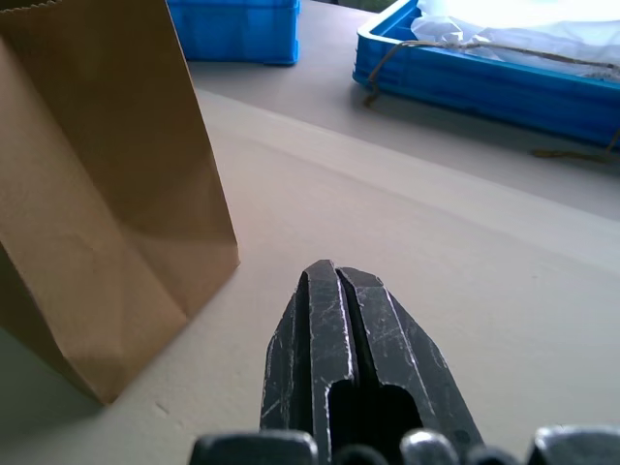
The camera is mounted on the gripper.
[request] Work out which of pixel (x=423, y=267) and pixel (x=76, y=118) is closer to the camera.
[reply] pixel (x=76, y=118)
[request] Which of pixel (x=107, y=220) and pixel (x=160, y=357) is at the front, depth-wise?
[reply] pixel (x=107, y=220)
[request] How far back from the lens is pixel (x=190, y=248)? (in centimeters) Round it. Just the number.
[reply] 18
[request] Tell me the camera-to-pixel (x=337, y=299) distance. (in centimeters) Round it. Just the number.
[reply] 7
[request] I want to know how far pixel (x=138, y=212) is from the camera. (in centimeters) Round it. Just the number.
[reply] 15
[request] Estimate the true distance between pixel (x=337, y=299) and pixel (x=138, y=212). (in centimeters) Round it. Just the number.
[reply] 11
